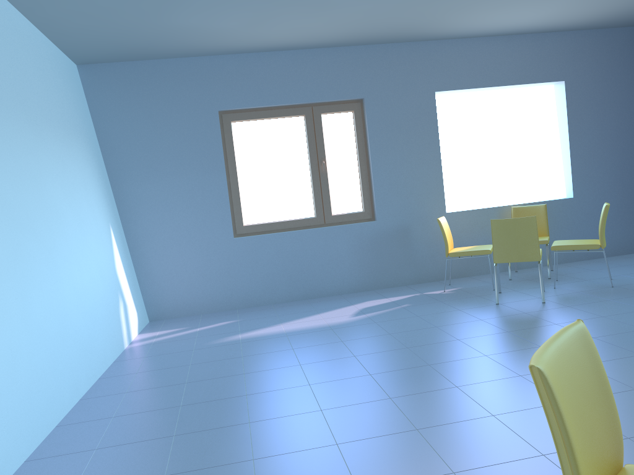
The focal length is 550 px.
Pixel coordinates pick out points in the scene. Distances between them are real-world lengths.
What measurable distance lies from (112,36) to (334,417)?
3.54m

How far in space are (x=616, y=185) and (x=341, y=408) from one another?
4896 millimetres

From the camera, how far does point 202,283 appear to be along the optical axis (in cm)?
543

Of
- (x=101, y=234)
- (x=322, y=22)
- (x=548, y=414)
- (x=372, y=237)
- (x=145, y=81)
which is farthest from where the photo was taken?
(x=372, y=237)

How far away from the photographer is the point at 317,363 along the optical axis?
3.45m

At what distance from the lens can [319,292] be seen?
5624 millimetres

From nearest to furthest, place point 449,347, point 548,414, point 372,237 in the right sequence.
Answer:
point 548,414, point 449,347, point 372,237

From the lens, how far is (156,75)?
17.2 feet

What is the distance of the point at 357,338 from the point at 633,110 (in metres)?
4.42

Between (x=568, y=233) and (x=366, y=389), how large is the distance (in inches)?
162

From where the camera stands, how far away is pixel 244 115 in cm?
545

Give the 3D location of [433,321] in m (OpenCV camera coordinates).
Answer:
(0.89, 0.64, 4.17)

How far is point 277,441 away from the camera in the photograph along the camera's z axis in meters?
2.40

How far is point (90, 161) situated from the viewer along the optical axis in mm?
4638

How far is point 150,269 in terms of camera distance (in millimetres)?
5336

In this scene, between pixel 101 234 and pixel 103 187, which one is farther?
pixel 103 187

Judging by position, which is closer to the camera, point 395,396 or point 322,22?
point 395,396

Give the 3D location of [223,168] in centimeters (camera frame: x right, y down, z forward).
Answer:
(-92, -68, 540)

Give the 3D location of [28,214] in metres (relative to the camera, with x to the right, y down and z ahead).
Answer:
(-1.52, -0.12, 2.88)

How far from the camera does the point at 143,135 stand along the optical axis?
5.25m

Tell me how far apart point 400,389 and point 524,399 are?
0.61 metres

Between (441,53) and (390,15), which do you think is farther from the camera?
(441,53)

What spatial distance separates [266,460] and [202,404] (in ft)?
2.69
